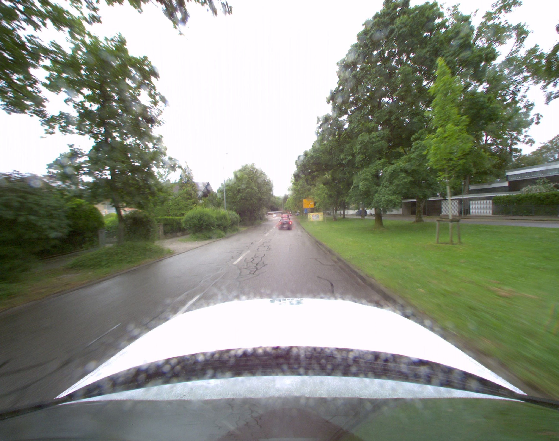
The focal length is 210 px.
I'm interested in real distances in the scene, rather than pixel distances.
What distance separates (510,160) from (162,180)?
46413 millimetres

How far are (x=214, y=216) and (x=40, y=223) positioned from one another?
13.7m

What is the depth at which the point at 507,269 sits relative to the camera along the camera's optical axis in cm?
487

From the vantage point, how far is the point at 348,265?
6455 mm

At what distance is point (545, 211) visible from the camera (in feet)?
76.8

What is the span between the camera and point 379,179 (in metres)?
16.3

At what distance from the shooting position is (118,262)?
26.1 feet

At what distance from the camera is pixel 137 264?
8.04 m

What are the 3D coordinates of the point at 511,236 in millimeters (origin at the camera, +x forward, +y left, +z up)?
(9448, -10314, -777)

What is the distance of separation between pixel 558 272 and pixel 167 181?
1392 cm

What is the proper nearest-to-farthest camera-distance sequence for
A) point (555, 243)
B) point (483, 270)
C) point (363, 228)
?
point (483, 270) < point (555, 243) < point (363, 228)

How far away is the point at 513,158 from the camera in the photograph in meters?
31.8

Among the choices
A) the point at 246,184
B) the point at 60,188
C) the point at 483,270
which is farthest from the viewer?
the point at 246,184

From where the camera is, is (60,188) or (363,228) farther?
(363,228)

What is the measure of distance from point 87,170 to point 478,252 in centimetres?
1412

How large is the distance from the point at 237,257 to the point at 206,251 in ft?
11.9

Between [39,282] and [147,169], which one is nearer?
[39,282]

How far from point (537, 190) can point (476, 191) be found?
9.91m

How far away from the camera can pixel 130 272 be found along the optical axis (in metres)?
7.41

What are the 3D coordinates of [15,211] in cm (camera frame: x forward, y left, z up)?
(477, 611, 17)

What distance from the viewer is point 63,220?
6031 mm

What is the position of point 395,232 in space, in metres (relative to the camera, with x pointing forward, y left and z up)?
(14.71, -7.90, -0.90)

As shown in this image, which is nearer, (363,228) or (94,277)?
(94,277)
